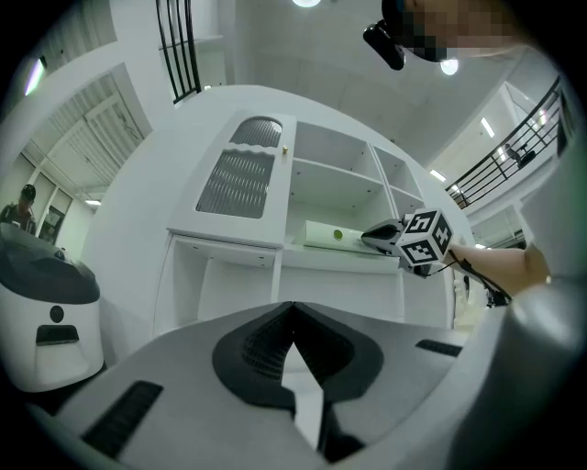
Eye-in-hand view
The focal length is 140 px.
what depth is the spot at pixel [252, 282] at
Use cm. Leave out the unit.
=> 49.8
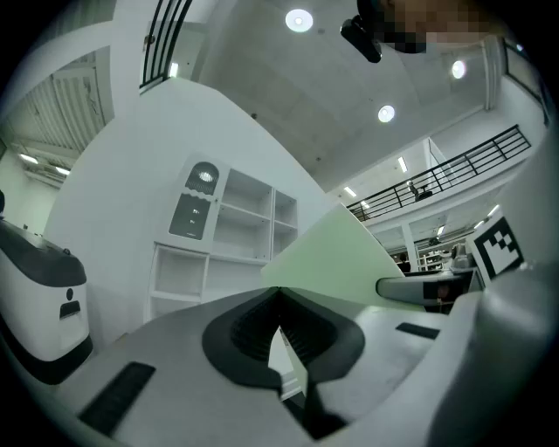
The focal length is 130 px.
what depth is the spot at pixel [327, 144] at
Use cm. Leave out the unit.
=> 500.8
